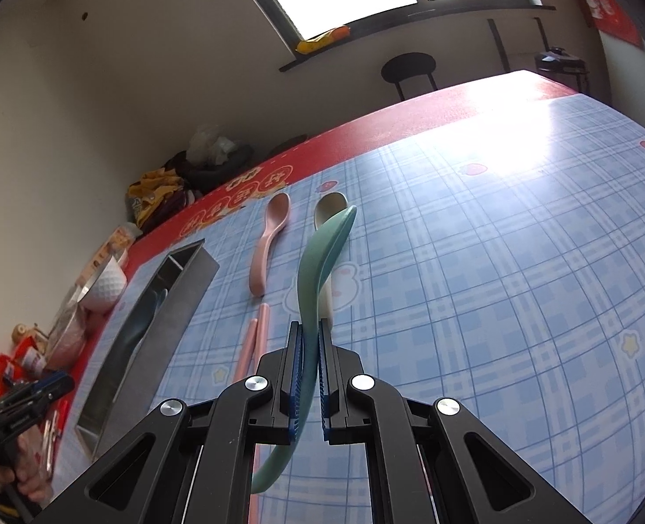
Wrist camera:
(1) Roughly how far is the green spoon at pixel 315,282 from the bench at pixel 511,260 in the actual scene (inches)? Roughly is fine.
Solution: 5 inches.
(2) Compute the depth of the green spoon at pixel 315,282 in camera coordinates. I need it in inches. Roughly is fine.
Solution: 5 inches.
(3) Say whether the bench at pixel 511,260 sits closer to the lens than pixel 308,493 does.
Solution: Nope.
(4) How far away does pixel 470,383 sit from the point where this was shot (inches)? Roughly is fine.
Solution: 4 inches.
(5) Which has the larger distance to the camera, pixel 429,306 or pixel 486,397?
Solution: Pixel 429,306.
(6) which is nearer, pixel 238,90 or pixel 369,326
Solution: Pixel 369,326.
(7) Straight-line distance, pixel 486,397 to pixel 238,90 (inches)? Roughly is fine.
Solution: 53 inches.
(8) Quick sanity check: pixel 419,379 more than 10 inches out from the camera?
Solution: Nope.
